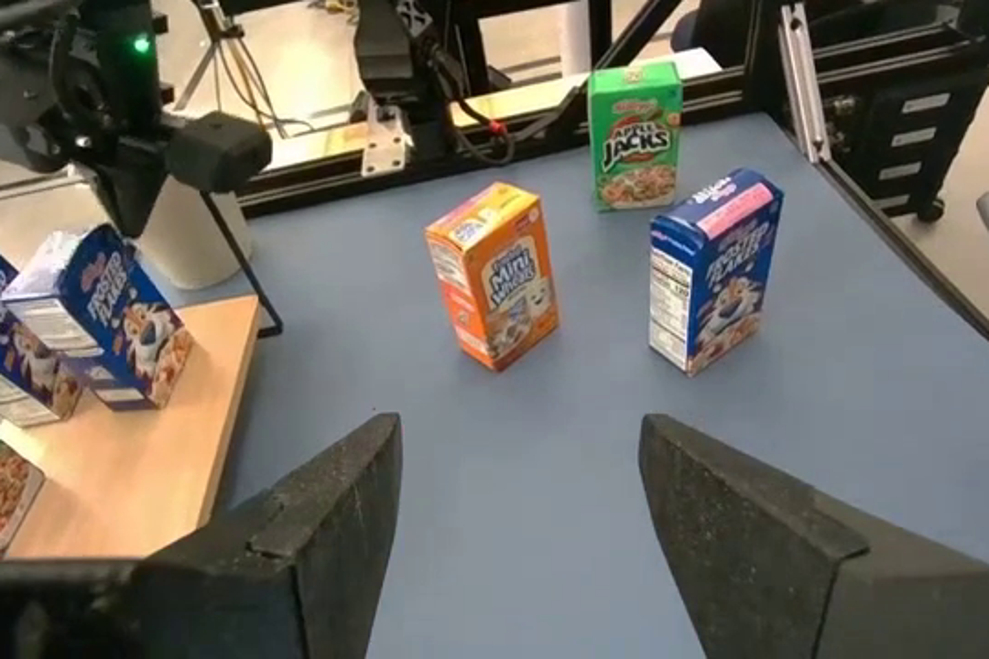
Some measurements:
[request] fingertips to the orange cereal box seen at <486, 240> under 500 millimeters? Reply YES or NO.
[reply] YES
[request] you're the gripper. is the blue box seen at <713, 237> less than 190 millimeters from your fingertips? Reply YES or NO.
[reply] NO
[request] i need the depth for the green cereal box seen at <636, 92>
[reply] It's roughly 479 millimeters from the lens.
[request] Work out whether, in its camera frame, the gripper shifts up or down to point straight at the green cereal box seen at <636, 92>.
[reply] Looks like up.
[request] how much left or right till im lined up with the green cereal box seen at <636, 92>
[reply] Maybe 125 millimeters right.
